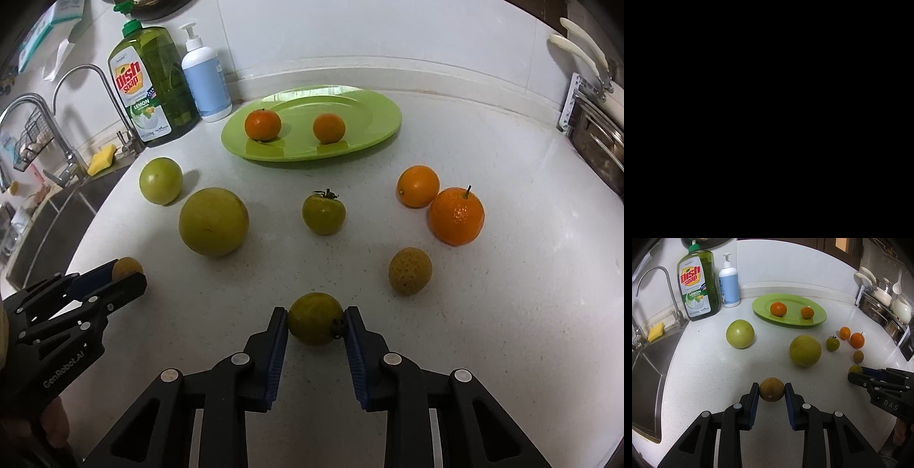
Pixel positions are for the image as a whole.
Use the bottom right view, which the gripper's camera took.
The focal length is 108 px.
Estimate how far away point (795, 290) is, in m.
0.394
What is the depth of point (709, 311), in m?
0.261
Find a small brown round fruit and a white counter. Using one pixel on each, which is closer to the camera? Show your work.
Small brown round fruit: pixel (771, 389), depth: about 10.6 cm
White counter: pixel (702, 365), depth: about 16.4 cm
Comparison: 10.6 < 16.4
Closer to the camera: small brown round fruit
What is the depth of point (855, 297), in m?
0.481
